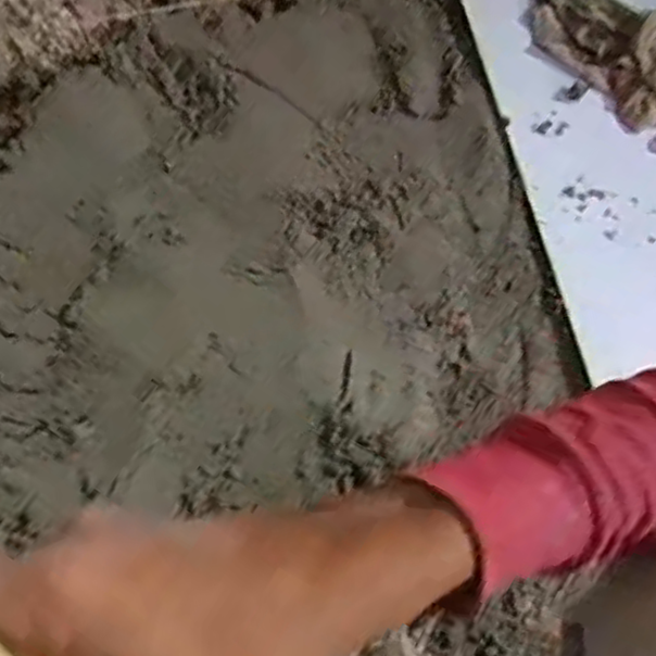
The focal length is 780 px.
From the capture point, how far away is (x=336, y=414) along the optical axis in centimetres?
69.5

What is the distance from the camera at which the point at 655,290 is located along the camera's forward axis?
0.745m

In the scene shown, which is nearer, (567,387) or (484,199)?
(567,387)

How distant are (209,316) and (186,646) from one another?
0.521 metres

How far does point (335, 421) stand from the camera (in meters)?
0.693

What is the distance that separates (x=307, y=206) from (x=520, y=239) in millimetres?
208

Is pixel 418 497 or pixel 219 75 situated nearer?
pixel 418 497

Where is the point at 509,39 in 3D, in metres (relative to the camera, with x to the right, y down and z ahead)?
(0.190, -0.300, 0.837)

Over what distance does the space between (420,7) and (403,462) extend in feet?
1.673

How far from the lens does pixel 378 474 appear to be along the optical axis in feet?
2.233

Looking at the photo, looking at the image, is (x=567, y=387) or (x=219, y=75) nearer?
(x=567, y=387)

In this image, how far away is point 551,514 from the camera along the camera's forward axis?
0.260m

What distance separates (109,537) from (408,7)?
2.600 ft

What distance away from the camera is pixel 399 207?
0.782m

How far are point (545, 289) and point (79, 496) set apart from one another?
0.467m

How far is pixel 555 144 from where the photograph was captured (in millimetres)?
796

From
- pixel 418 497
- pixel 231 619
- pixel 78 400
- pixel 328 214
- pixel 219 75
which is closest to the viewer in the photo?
pixel 231 619

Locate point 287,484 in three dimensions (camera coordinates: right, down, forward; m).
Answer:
(-0.036, 0.137, 0.675)

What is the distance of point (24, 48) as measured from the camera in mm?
907

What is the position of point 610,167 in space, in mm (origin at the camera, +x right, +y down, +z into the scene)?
(277, -156, 776)

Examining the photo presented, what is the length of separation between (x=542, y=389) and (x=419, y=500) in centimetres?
47.5

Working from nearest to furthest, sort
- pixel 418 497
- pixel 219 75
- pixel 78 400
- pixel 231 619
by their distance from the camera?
1. pixel 231 619
2. pixel 418 497
3. pixel 78 400
4. pixel 219 75

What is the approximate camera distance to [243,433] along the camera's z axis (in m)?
0.688
